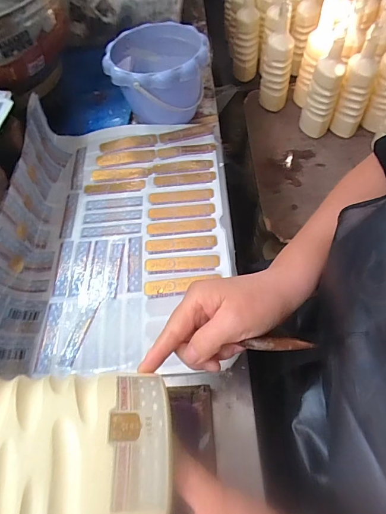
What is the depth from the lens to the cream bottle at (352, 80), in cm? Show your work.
Opposite edges: (376, 23), (342, 137)
Physical span across the view ≈ 30.0 cm
Apparent span = sqrt((376 - 342)^2 + (137 - 23)^2) = 119 px
Focal length ≈ 350 px
Depth = focal length * physical span / apparent span = 350 * 30.0 / 119 = 88.2 cm
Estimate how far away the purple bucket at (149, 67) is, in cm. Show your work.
Opposite edges: (102, 62), (209, 62)
Physical span across the view ≈ 17.4 cm
Apparent span = 209 - 102 = 107 px
Depth = focal length * physical span / apparent span = 350 * 17.4 / 107 = 56.9 cm
